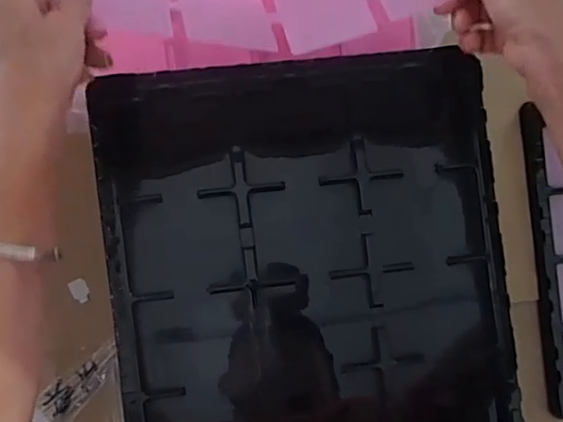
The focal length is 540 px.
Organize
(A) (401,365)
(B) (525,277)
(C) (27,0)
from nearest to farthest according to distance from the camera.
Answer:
(C) (27,0) < (A) (401,365) < (B) (525,277)

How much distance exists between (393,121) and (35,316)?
32.9 cm

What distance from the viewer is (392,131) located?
0.493m

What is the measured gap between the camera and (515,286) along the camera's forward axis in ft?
2.087

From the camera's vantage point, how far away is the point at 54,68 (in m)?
0.364

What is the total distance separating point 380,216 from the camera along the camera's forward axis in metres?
0.476

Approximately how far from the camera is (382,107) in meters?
0.491

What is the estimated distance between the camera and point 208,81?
1.581 feet

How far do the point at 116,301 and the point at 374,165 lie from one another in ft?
0.808

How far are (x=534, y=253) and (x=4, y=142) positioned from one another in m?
0.552

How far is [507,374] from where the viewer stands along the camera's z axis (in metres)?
0.449

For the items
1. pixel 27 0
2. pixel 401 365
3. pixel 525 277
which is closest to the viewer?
pixel 27 0

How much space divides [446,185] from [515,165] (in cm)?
18.8

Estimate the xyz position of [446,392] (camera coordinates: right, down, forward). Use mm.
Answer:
(145, 159, 451)

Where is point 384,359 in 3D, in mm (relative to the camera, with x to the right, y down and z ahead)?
(90, 130, 454)

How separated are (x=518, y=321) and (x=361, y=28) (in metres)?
0.393

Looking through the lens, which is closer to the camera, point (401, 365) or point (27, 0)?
point (27, 0)

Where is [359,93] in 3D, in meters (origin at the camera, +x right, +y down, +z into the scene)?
(0.070, -0.101, 0.489)

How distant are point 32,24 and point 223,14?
0.557ft

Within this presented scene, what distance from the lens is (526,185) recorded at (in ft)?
2.082

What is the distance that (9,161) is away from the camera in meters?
0.342
